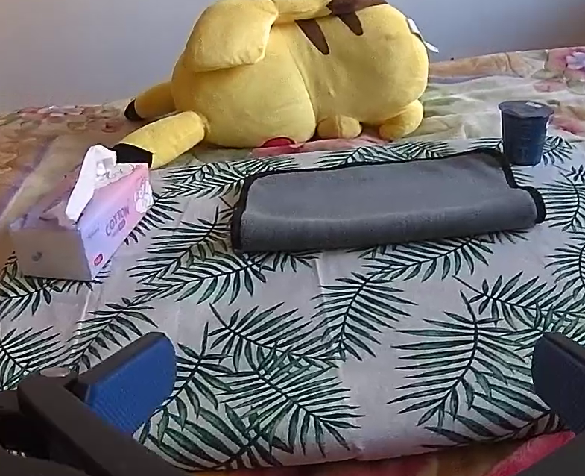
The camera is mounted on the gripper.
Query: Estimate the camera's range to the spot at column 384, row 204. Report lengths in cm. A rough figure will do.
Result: 52
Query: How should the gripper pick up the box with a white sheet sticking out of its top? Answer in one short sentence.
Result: Grip it gently by its sides so the cardboard isn't crushed.
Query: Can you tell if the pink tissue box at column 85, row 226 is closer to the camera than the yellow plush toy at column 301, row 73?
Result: Yep
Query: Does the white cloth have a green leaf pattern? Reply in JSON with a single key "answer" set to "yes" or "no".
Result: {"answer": "yes"}
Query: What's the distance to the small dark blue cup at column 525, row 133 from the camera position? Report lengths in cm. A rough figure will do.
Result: 59
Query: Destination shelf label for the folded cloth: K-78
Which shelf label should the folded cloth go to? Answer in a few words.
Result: K-78
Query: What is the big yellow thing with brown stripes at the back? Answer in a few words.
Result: A plush toy
